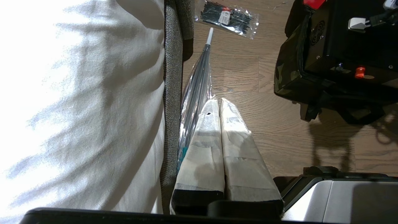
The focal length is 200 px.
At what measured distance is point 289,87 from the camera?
2.083ft

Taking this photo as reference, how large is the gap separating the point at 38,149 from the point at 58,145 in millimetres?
11

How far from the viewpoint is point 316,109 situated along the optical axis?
63.6 cm

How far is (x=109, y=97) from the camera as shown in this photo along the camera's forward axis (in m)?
0.182

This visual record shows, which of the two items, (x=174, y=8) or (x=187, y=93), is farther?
(x=187, y=93)

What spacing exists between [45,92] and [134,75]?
10.6cm

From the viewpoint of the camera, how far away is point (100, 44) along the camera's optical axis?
0.167m

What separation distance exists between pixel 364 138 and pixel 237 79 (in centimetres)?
47.6

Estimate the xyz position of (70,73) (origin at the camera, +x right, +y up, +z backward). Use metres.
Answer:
(-0.091, 0.030, -0.144)

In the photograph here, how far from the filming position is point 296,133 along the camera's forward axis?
685 millimetres

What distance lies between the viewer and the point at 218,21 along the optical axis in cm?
74.9

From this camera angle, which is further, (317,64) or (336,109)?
(336,109)

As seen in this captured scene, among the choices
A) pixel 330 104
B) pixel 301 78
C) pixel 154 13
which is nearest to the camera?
pixel 154 13

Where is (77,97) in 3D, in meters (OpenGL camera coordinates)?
(-0.088, 0.013, -0.147)

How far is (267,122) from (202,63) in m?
0.309

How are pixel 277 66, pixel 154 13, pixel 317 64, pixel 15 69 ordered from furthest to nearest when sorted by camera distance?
pixel 277 66 > pixel 317 64 > pixel 154 13 > pixel 15 69

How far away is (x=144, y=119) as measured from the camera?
25.5 cm

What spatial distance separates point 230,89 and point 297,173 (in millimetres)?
362

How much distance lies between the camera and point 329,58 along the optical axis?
0.480 meters

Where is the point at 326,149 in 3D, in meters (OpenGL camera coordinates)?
(0.436, -0.114, -0.673)

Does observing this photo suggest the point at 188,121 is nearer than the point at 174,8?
No

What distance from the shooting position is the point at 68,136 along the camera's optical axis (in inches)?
5.50
